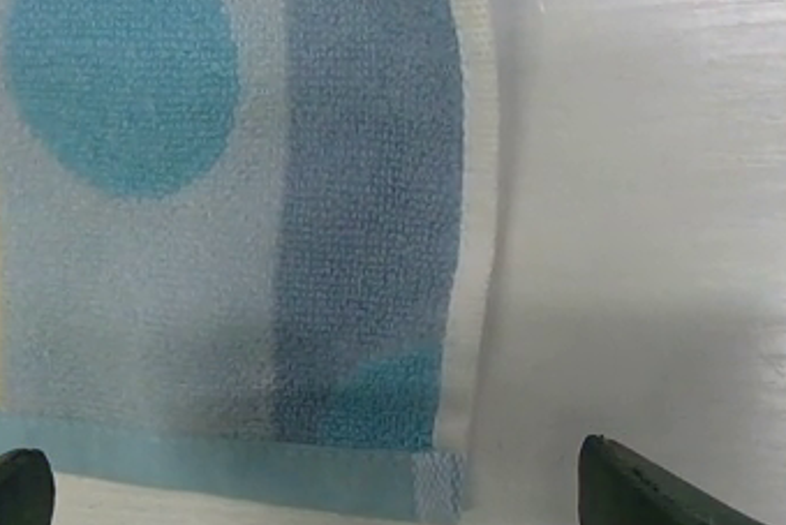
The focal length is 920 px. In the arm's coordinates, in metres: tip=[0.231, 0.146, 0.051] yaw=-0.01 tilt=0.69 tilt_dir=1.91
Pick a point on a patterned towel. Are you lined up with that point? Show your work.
Patterned towel: at (54, 116)
Spot straight below the gripper: (356, 417)
Gap right in the picture ~ -0.058 m
Gap up in the picture ~ 0.056 m
Picture right, in the arm's axes = (cos(yaw), sin(yaw)) = (cos(-0.01), sin(-0.01)) = (1.000, -0.010)
Picture up, in the arm's axes = (-sin(yaw), cos(yaw)) = (0.010, 1.000)
Move = gap right * picture right + gap up * picture up = -0.058 * (1.000, -0.010) + 0.056 * (0.010, 1.000) = (-0.057, 0.057) m
Target = tip + move = (0.231, 0.146) + (-0.057, 0.057) = (0.174, 0.203) m
Distance to move = sqrt((-0.057)**2 + 0.057**2) = 0.081 m
Lined up (within 0.02 m)? 0.081 >= 0.02, so no
